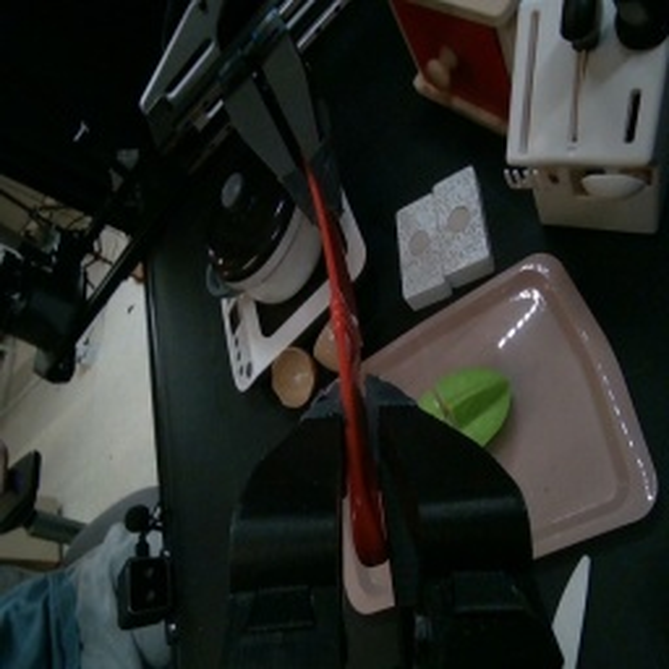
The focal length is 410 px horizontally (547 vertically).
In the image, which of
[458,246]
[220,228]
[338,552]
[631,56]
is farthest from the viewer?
[220,228]

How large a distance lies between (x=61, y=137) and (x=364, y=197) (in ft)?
1.804

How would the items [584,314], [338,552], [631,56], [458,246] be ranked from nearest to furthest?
[338,552]
[631,56]
[584,314]
[458,246]

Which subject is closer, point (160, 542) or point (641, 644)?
point (641, 644)

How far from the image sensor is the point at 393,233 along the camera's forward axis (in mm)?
403

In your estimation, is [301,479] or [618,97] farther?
[618,97]

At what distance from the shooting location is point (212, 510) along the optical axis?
0.447 meters

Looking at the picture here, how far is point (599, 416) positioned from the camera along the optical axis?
261 millimetres

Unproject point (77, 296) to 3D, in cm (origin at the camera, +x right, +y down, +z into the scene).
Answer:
(-43.8, -6.0, 69.3)

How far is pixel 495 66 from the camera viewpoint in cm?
31.3

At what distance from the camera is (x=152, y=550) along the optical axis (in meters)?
0.475

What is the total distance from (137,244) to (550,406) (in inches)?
25.87

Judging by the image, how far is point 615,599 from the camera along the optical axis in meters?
0.235

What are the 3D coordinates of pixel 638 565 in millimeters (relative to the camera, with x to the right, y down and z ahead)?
(174, 95, 233)

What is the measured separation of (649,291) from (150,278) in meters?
0.662

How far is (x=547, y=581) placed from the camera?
0.837 ft

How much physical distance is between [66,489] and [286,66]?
210.7cm

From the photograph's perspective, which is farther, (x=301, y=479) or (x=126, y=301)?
(x=126, y=301)

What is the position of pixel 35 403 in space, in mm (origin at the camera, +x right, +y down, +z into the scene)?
(-1704, 255, 2316)

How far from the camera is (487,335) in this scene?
0.319 metres

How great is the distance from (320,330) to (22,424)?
104.93 inches

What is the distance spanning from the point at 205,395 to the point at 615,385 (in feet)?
1.384

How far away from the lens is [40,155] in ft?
2.193
